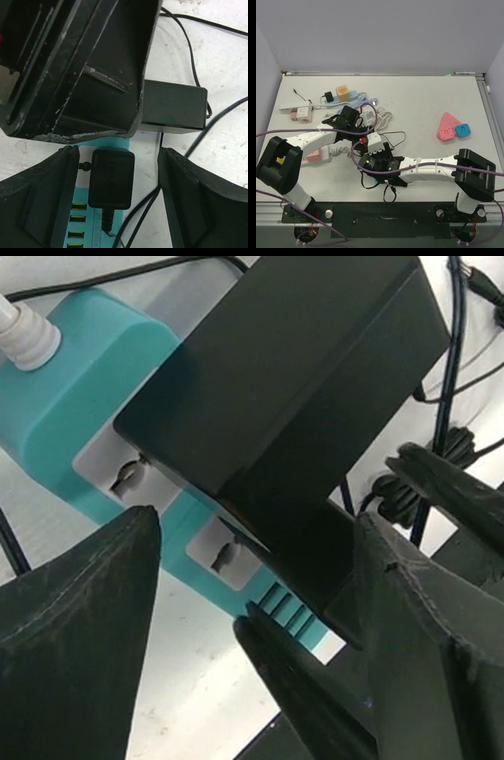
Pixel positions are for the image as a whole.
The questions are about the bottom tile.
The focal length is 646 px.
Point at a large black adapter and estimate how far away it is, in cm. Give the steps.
Position in the image: (290, 366)
Endpoints: (238, 524), (437, 306)
Apparent size = √((437 − 238)² + (524 − 306)²) = 295 px
Real size ≈ 6.7 cm
Depth = focal length × real size ÷ apparent size = 646 × 6.7 ÷ 295 = 14.7 cm
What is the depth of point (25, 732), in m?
0.073
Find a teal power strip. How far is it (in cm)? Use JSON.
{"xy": [60, 387], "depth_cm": 14.9}
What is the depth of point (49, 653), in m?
0.081
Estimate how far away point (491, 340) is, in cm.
30.8
